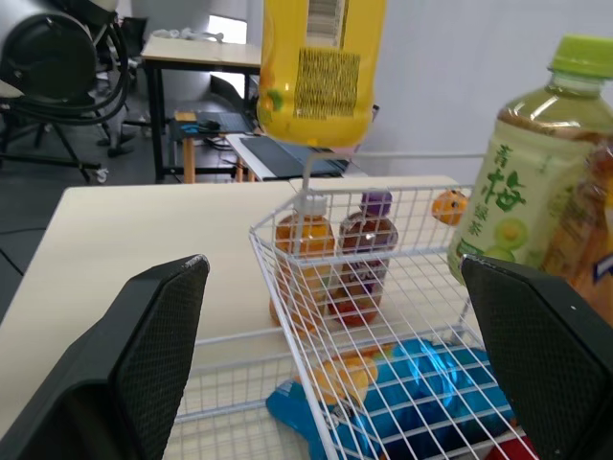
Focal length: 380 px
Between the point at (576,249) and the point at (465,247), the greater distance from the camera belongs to the point at (465,247).
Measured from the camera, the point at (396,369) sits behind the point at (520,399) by 16.9 centimeters.
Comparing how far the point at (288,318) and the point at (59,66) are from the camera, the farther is the point at (59,66).
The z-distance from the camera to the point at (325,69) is 18.1 centimeters.
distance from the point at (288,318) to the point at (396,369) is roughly 10.9 centimeters
